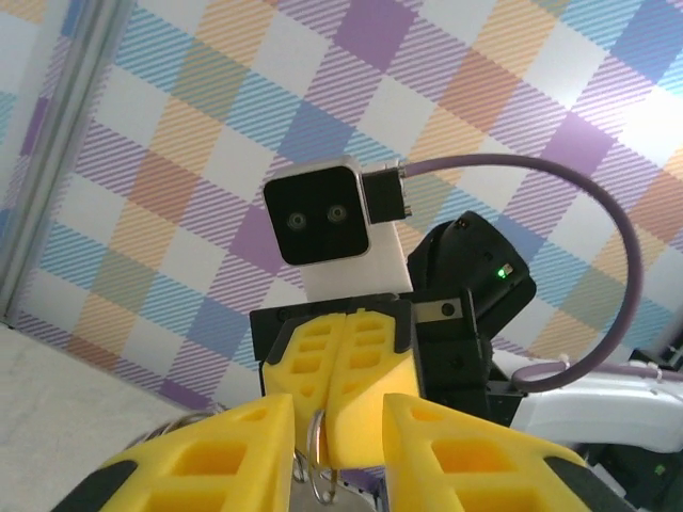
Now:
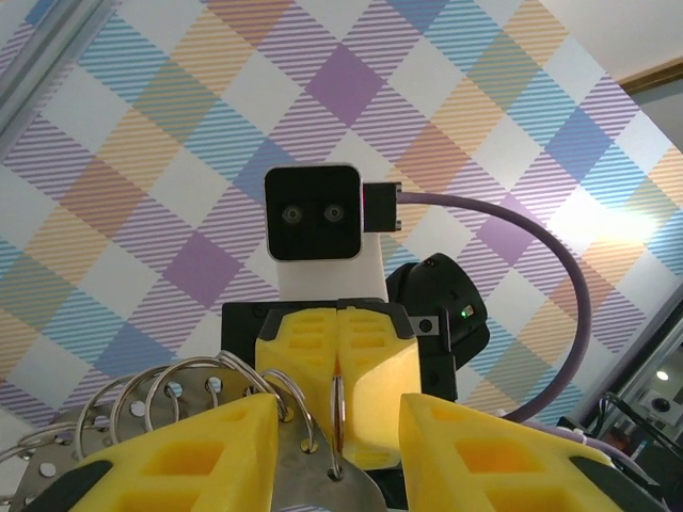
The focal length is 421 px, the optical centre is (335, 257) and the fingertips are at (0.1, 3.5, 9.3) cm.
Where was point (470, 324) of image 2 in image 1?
[510, 282]
